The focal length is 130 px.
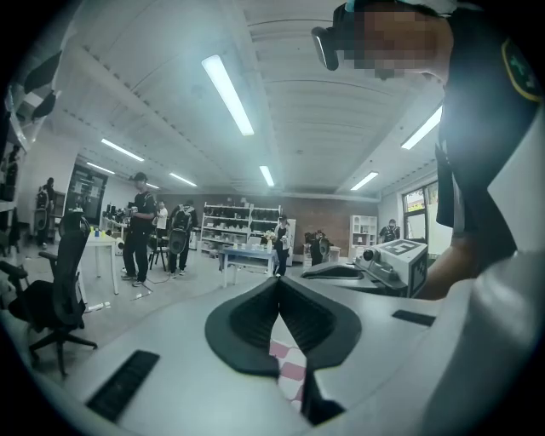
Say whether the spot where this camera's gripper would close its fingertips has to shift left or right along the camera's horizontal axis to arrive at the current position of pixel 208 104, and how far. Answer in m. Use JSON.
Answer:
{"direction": "left", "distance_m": 1.018}

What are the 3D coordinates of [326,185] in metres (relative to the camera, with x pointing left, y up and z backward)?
(-1.894, 1.148, -4.354)

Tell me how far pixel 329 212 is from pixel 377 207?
7.044ft

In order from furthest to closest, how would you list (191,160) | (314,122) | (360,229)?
(360,229) → (191,160) → (314,122)

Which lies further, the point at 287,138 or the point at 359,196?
the point at 359,196

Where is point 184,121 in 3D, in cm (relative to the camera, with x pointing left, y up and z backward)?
(164.8, 176.9, -175.4)

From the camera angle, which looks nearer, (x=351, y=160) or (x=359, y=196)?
(x=351, y=160)

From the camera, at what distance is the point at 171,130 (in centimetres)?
188.2

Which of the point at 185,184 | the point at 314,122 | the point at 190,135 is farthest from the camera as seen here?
the point at 185,184

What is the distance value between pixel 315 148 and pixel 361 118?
3.650ft

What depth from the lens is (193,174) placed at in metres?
4.23

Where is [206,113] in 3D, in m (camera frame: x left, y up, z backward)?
(1.126, 1.735, -1.659)

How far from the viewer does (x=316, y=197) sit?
456.8 cm

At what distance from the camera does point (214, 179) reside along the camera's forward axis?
457.3 cm

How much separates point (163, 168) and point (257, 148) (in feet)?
12.06

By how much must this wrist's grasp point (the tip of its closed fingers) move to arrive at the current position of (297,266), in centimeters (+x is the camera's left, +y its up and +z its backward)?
(-79.6, -160.8, -403.5)

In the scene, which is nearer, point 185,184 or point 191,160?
point 191,160

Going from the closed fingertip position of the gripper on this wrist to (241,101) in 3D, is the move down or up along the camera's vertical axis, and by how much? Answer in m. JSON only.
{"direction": "up", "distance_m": 1.407}

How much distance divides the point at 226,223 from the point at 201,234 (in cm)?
116.0

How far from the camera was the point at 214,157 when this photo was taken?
121.64 inches

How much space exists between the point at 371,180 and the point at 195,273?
5491mm

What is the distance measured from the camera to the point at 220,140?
2.43 m

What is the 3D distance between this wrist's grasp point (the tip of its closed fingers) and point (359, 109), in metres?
2.38

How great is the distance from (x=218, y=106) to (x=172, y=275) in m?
3.15

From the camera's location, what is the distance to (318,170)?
340.5 cm

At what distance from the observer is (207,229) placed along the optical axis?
4.57m

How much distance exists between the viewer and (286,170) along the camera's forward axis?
361.6 cm
